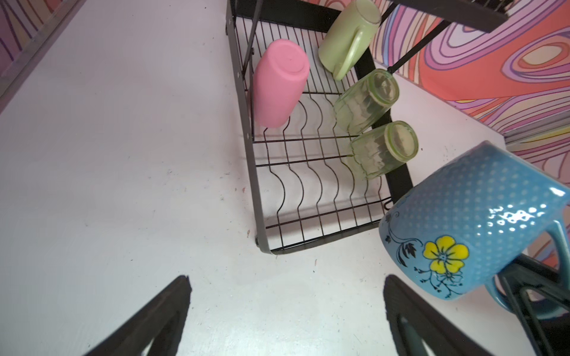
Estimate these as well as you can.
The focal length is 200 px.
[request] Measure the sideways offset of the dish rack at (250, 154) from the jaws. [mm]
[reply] Left 47 mm
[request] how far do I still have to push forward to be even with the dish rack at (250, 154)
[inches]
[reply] 7.8 in
